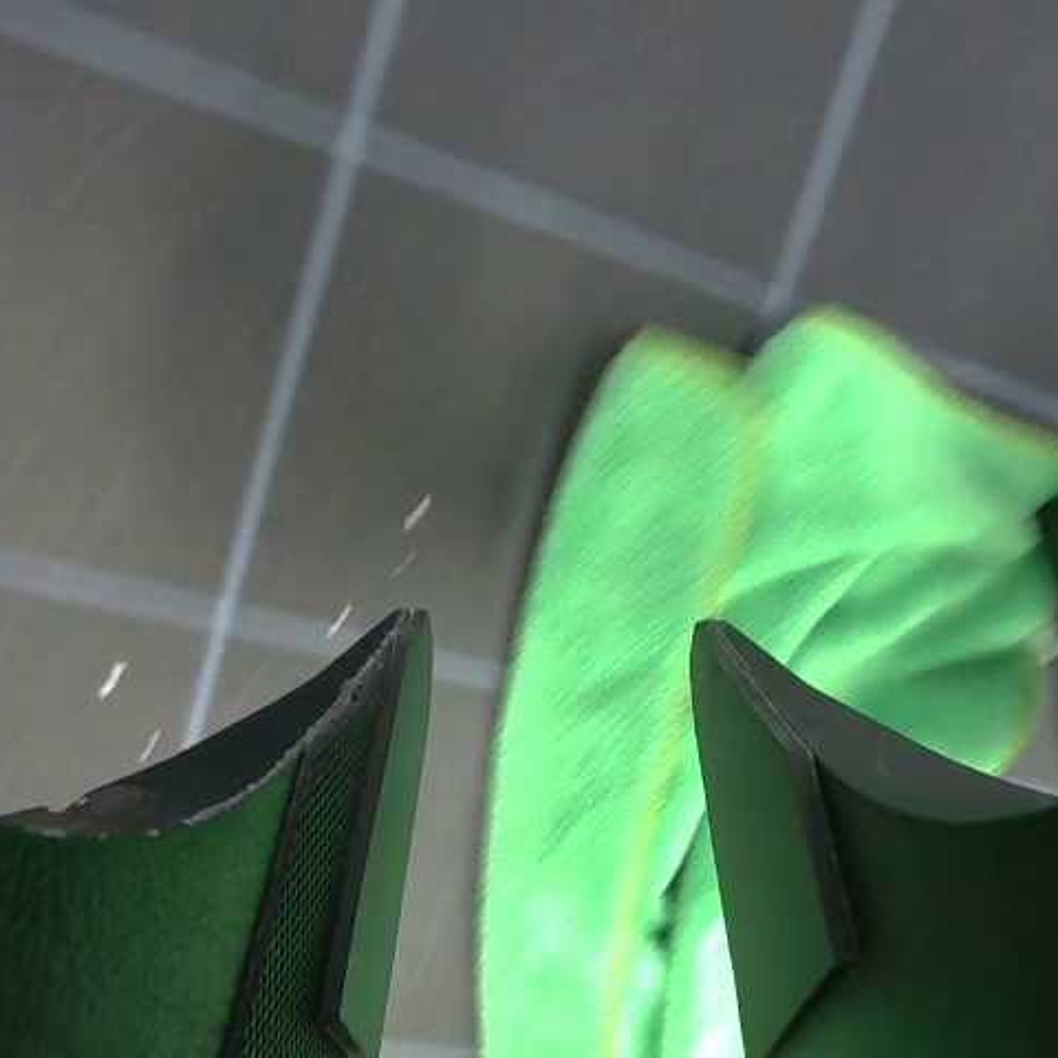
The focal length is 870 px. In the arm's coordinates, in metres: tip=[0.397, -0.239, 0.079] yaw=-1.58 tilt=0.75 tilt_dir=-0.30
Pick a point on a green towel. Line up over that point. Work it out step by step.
Green towel: at (821, 497)
Where the gripper would land: (497, 569)
Gap right in the image ≈ 0.079 m
Gap up in the image ≈ 0.016 m
Image right, in the arm's axes = (cos(yaw), sin(yaw)) = (cos(-1.58), sin(-1.58)) = (-0.009, -1.000)
Image up, in the arm's axes = (-sin(yaw), cos(yaw)) = (1.000, -0.009)
Move = gap right × image right + gap up × image up = 0.079 × (-0.009, -1.000) + 0.016 × (1.000, -0.009) = (0.015, -0.079) m
Goal = tip + move = (0.397, -0.239) + (0.015, -0.079) = (0.412, -0.318) m
Length of the move = √(0.015² + (-0.079)²) = 0.080 m
Already lined up (within 0.02 m)? 0.080 ≥ 0.02, so no
